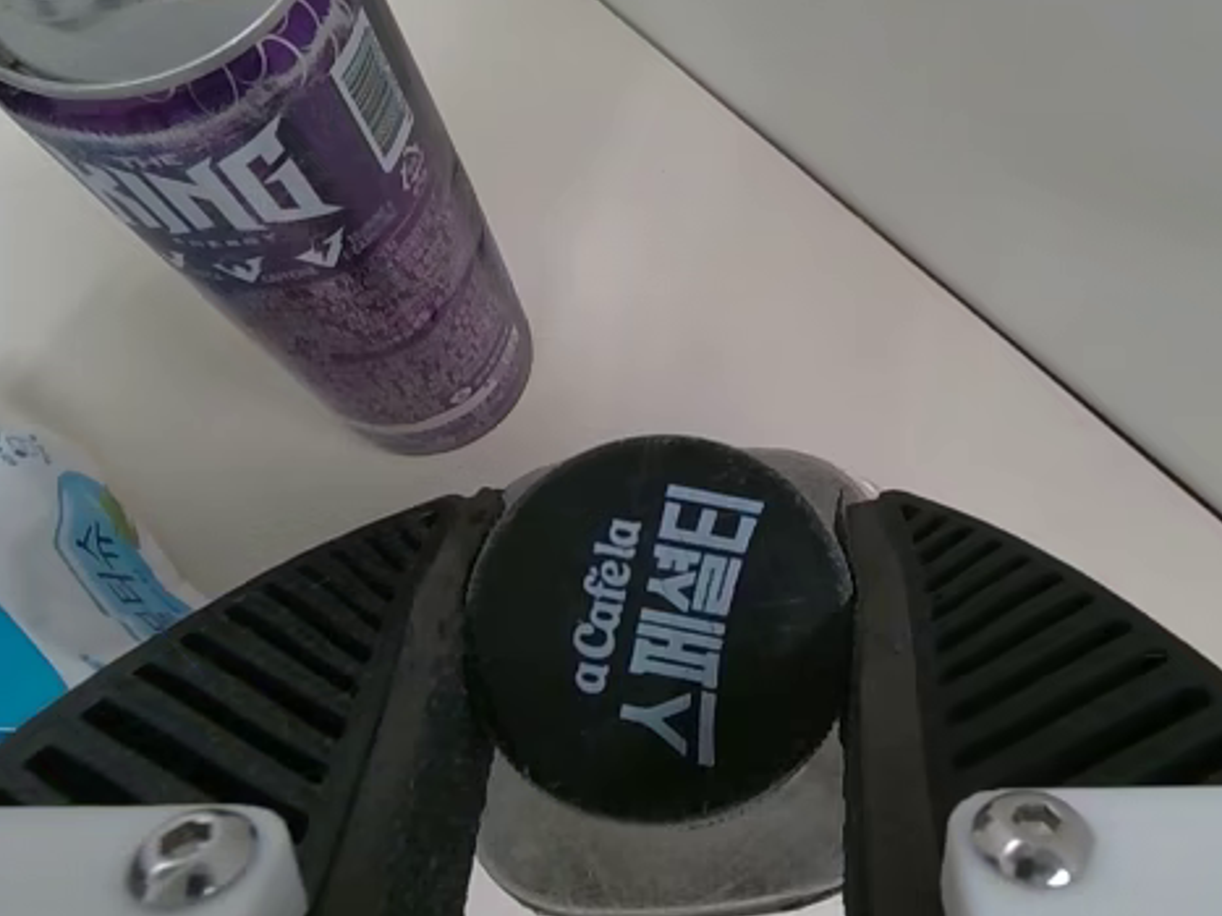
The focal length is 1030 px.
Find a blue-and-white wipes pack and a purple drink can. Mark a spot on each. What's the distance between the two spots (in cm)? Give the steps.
Blue-and-white wipes pack: at (35, 577), depth: about 21.5 cm
Purple drink can: at (163, 1), depth: about 13.2 cm
Difference in the image plane: about 11.2 cm
Depth difference = 21.5 - 13.2 = 8.3 cm
Straight-line distance = sqrt(difference in the image plane^2 + depth difference^2) = sqrt(11.2^2 + 8.3^2) = 13.9 cm
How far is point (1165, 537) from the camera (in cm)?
27.0
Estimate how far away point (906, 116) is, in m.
0.260
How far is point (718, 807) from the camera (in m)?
0.095
